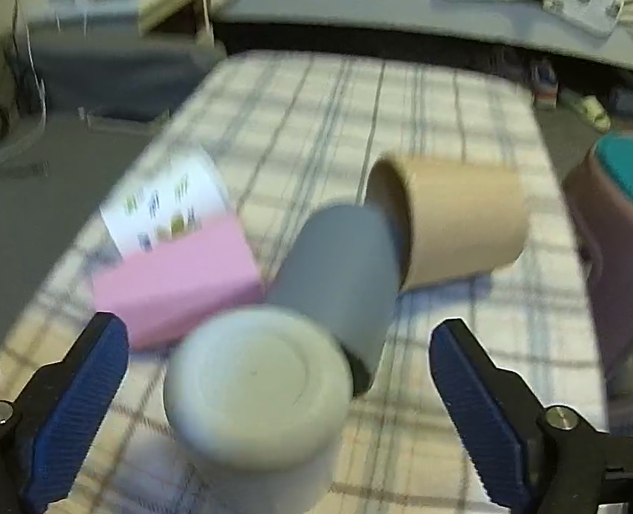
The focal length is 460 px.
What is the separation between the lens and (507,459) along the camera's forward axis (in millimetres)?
77

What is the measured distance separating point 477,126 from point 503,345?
0.265m

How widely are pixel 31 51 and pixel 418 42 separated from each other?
135.4 cm

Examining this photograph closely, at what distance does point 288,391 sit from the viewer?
152 millimetres

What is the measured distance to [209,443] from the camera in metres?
0.141

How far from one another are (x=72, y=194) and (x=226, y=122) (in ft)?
1.243

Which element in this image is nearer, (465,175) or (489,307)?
(465,175)

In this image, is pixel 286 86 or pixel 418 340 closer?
pixel 418 340

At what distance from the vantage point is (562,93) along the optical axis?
148.2 cm

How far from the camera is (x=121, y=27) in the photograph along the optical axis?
0.937 m

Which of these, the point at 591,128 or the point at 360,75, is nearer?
the point at 360,75

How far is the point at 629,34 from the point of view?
3.726 feet

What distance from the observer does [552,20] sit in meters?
1.189

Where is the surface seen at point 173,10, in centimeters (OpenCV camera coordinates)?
(-38.8, -67.0, 109.3)

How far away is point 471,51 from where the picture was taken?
1.597 meters

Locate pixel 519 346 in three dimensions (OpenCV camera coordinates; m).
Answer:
(0.131, 0.061, 0.276)

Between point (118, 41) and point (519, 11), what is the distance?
3.844 ft

